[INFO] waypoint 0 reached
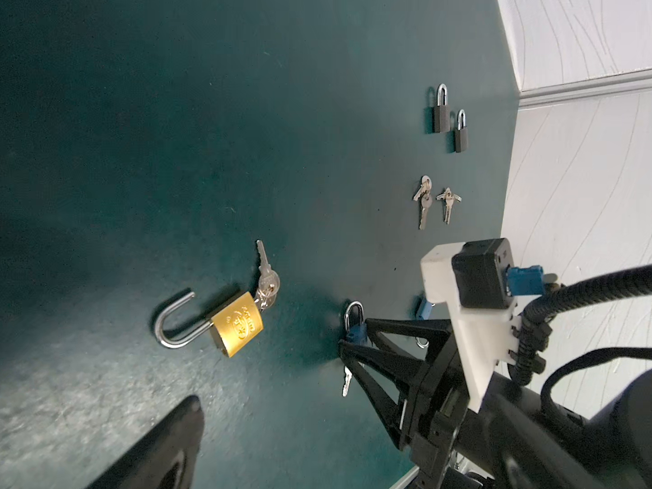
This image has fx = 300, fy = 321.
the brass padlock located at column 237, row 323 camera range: 0.167 m.
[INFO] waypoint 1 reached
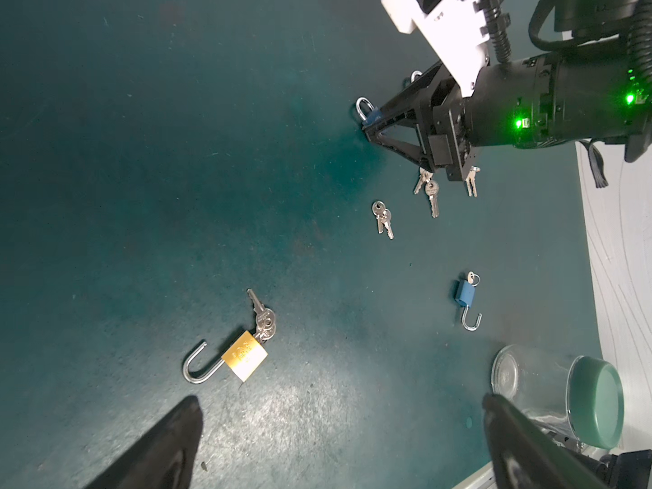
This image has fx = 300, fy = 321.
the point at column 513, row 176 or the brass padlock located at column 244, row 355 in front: The brass padlock located at column 244, row 355.
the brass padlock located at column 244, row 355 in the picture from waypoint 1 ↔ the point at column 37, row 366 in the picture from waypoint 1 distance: 0.112 m.
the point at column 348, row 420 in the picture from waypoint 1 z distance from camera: 0.276 m.
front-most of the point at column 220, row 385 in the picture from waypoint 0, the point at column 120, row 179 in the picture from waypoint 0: The point at column 120, row 179 in the picture from waypoint 0.
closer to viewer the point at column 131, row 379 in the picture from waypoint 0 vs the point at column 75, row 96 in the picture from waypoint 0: The point at column 75, row 96 in the picture from waypoint 0.
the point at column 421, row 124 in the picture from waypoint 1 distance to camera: 0.238 m.
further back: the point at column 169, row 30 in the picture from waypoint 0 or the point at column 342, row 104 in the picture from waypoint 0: The point at column 342, row 104 in the picture from waypoint 0.
